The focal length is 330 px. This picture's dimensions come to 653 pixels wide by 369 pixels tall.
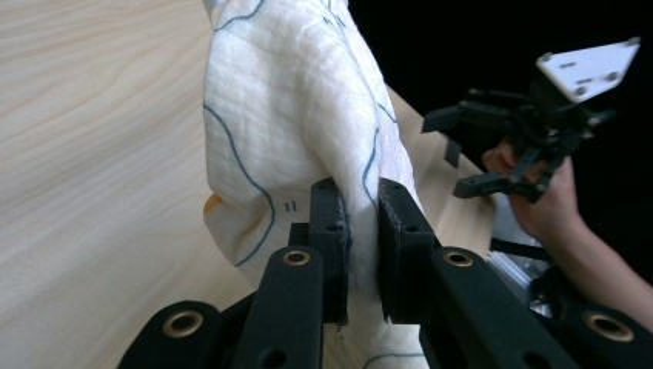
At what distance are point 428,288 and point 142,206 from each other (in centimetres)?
19.8

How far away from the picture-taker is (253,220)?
12.9 cm

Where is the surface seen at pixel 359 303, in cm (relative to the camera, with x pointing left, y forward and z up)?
(-0.9, 9.1, -3.3)

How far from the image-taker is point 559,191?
0.355 meters

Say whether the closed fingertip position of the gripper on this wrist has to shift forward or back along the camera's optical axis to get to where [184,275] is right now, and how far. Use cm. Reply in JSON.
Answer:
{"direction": "forward", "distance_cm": 9.3}

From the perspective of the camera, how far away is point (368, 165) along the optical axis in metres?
0.095

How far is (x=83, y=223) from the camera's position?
0.633 feet

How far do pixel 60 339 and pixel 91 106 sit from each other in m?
0.150

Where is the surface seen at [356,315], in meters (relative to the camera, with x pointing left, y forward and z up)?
(-0.009, 0.091, -0.036)

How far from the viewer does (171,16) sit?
31.2 cm

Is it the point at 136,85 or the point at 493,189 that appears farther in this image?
the point at 493,189

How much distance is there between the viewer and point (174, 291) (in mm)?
198

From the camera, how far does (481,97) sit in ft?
1.193

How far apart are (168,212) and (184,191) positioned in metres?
0.019

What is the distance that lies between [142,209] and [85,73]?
11.7cm

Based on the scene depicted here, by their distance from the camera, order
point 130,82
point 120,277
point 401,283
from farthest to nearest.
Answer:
point 130,82
point 120,277
point 401,283

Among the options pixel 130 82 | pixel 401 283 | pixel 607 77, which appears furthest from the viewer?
pixel 607 77

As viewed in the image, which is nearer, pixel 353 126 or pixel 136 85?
pixel 353 126

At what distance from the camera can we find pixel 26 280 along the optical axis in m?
0.168

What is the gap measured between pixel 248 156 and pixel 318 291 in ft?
0.208

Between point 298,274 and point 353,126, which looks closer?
point 298,274

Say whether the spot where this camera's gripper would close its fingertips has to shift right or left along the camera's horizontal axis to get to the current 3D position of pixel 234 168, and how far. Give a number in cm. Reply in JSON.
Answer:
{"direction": "left", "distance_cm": 4.1}

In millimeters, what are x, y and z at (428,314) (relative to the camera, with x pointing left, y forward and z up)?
(-24, 76, -30)

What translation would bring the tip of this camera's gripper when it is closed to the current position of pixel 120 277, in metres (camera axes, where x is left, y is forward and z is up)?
(0.127, 0.076, -0.047)

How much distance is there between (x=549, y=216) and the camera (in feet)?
1.213

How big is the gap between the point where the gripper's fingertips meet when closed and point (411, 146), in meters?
0.304

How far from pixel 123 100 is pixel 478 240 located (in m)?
0.364
